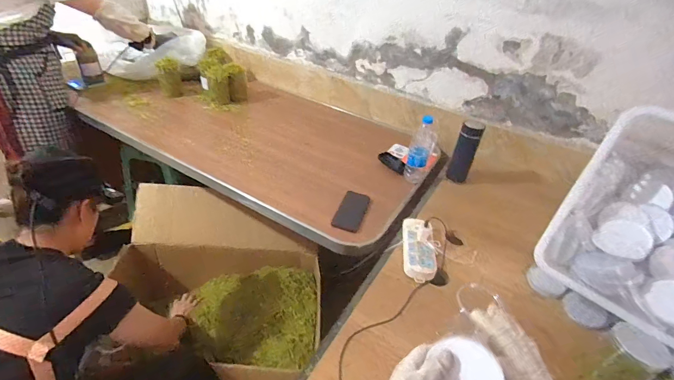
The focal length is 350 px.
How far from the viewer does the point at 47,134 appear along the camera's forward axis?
134.2 cm

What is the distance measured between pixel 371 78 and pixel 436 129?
1.151 feet

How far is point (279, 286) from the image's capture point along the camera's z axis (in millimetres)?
1241

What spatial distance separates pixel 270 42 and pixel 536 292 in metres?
1.49

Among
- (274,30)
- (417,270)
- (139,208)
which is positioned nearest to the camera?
(417,270)

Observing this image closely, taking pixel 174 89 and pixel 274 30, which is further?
pixel 274 30

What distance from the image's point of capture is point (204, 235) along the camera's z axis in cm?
136.4

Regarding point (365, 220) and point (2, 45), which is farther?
point (2, 45)

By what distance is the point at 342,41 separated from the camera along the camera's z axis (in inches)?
58.01

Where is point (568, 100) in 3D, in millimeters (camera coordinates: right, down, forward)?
(769, -295, 1157)

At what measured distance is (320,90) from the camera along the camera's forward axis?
164.8cm

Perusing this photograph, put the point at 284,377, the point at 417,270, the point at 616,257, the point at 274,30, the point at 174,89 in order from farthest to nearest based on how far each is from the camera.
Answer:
1. the point at 274,30
2. the point at 174,89
3. the point at 284,377
4. the point at 417,270
5. the point at 616,257

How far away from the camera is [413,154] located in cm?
112.4

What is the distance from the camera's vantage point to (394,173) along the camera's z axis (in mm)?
1208

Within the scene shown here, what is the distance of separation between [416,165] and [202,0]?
1429 millimetres

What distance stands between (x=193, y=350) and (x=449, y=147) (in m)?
1.21

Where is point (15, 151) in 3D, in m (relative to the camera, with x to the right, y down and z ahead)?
(-1.211, -0.144, 1.311)

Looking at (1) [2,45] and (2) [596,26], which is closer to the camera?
(2) [596,26]

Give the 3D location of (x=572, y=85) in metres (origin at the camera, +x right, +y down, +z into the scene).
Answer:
(0.753, -0.334, 1.116)

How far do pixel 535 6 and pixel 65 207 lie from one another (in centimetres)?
143.8

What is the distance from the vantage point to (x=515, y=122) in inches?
50.16

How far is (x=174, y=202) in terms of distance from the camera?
1.32m

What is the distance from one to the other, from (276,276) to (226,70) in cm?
85.7
